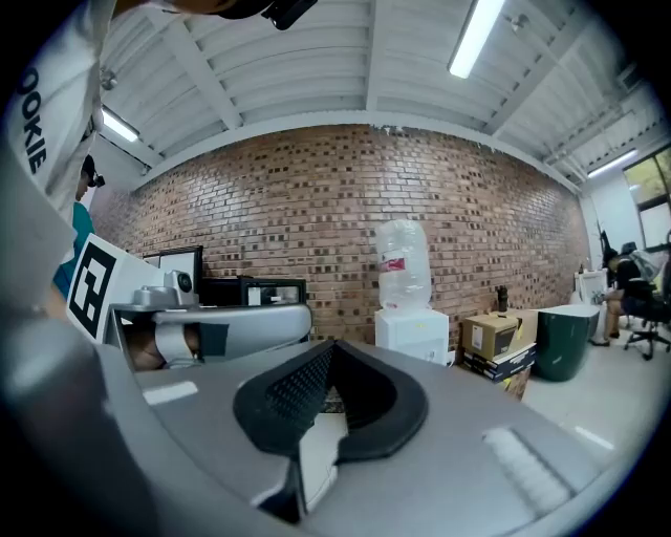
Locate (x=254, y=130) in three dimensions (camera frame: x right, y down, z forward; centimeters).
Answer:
(-78.2, -128.8, 114.5)

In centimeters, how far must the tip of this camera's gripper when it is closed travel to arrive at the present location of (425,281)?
69.4

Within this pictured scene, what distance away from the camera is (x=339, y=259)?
3.489 ft

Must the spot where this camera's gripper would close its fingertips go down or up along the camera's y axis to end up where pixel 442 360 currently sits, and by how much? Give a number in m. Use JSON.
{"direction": "down", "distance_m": 0.382}

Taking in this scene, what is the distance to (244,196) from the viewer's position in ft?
3.726

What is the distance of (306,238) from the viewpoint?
1085 millimetres

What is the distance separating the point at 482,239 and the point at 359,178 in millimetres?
1144

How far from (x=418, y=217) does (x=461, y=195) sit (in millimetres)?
518

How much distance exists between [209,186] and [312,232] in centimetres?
115.8

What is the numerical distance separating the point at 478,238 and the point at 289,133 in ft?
6.183

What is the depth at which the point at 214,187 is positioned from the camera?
1163mm

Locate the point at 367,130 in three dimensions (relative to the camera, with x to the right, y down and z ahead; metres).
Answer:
(0.282, -1.213, 1.163)

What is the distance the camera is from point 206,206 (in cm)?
115.0

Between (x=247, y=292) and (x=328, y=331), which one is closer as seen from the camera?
(x=247, y=292)

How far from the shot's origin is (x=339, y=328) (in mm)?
1021

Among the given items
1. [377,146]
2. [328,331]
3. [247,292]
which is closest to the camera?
[247,292]

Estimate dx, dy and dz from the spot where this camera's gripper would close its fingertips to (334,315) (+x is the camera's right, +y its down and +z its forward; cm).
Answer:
(-0.1, 28.0, 92.4)

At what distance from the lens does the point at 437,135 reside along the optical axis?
1149 mm

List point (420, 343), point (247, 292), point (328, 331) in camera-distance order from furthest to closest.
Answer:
point (328, 331) → point (247, 292) → point (420, 343)

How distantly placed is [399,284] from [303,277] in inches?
24.99

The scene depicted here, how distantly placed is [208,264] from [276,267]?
63.4 centimetres

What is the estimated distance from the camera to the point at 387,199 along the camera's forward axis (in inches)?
43.02

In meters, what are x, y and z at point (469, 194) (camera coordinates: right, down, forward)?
(1.163, -0.619, 1.080)

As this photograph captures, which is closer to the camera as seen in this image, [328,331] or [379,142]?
[328,331]

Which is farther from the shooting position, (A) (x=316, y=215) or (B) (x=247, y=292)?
(A) (x=316, y=215)

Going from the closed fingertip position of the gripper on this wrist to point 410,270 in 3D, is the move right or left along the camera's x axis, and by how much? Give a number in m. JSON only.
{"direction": "right", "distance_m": 0.336}

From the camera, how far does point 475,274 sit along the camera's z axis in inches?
40.08
